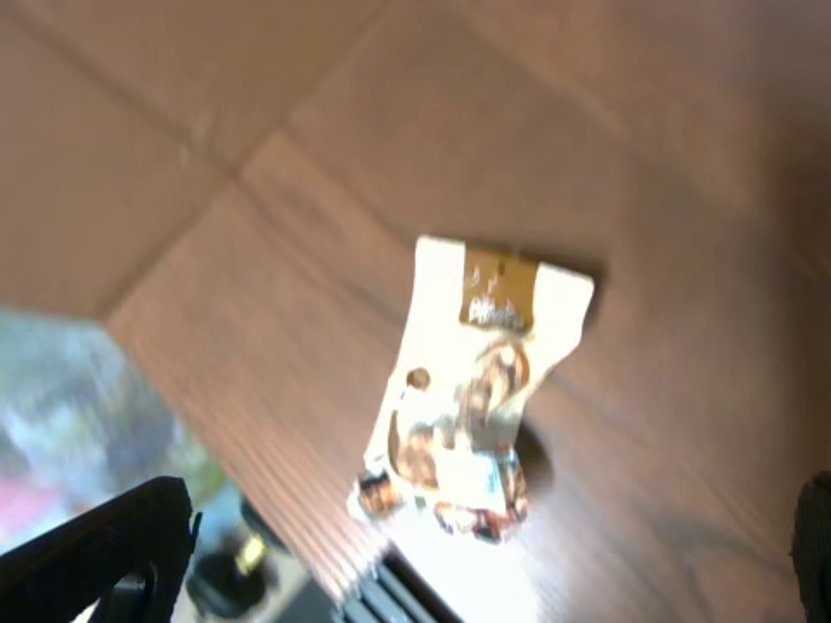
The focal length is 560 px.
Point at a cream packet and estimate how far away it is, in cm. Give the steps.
Pixel: (497, 303)
Endpoints: (439, 521), (508, 255)
Apparent size = √((508 − 439)² + (521 − 255)²) = 275 px
Real size ≈ 20.8 cm
Depth = focal length × real size / apparent size = 560 × 20.8 / 275 = 42.4 cm
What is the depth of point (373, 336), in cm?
48.7
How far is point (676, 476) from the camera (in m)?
0.423
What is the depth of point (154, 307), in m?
0.533
